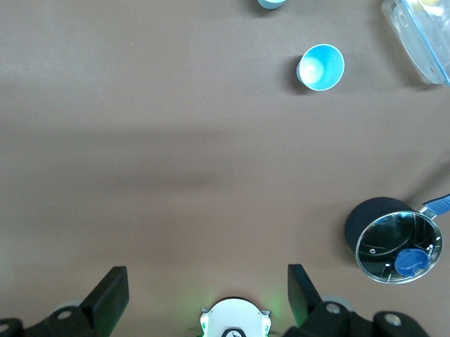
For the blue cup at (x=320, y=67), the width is 8.5 centimeters.
